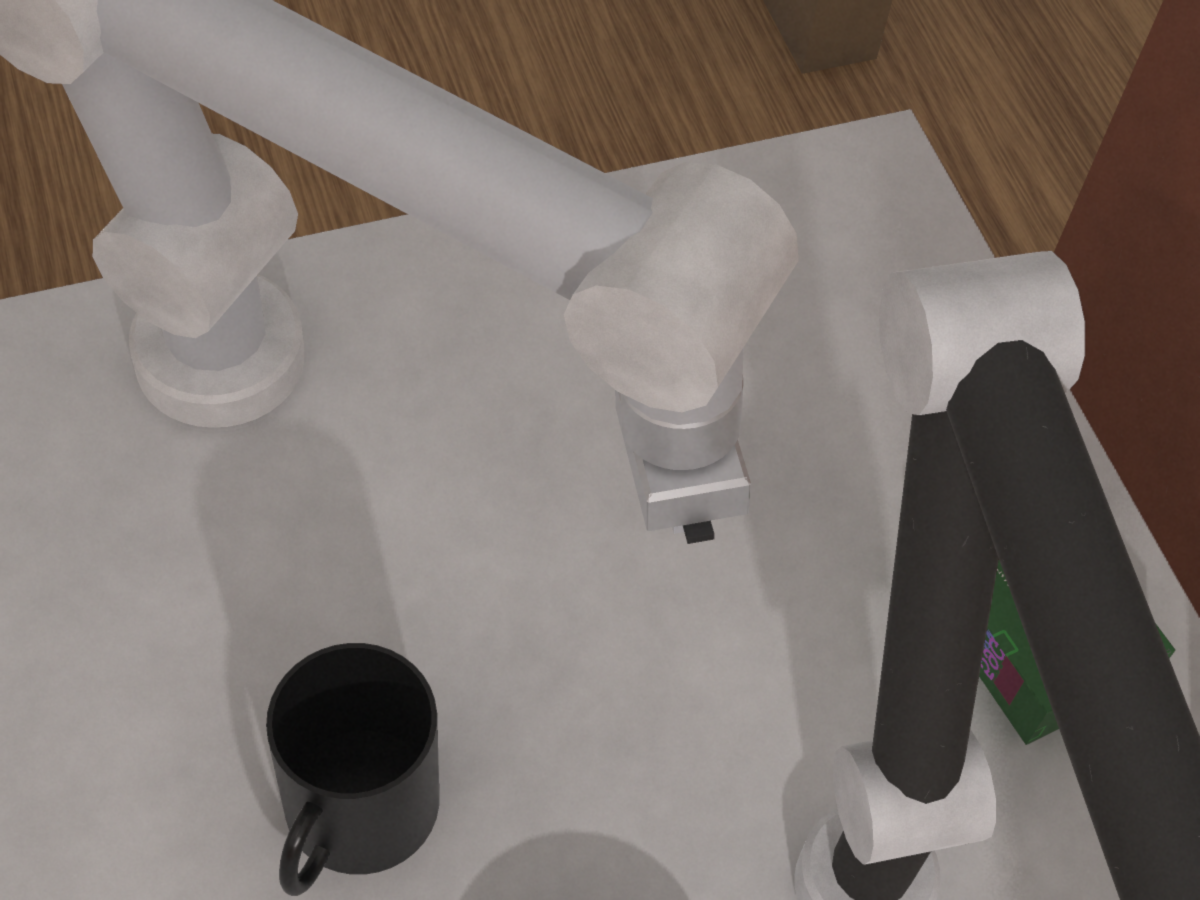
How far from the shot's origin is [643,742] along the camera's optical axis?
1067mm

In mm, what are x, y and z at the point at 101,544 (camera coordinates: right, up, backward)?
(-312, -59, -1116)

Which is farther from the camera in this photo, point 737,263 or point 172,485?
point 172,485

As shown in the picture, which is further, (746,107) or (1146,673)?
(746,107)

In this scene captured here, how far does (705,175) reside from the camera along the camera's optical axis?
881 millimetres

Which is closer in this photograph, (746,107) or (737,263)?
(737,263)

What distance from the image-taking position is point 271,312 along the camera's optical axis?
1179 millimetres

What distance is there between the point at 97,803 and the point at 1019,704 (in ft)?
1.784

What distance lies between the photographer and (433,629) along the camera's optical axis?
3.605ft

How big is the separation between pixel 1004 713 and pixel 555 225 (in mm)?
441

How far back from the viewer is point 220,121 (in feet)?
7.790

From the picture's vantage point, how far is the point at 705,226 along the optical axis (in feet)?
2.827

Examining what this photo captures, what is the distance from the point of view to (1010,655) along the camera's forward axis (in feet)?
3.482

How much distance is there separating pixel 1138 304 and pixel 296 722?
2.808 feet

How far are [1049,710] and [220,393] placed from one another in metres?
0.548

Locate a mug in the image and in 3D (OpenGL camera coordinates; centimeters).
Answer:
(353, 747), at (-14.5, -17.5, -104.9)

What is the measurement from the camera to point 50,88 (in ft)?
7.831

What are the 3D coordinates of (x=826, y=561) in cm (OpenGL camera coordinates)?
(14.5, -7.1, -114.3)
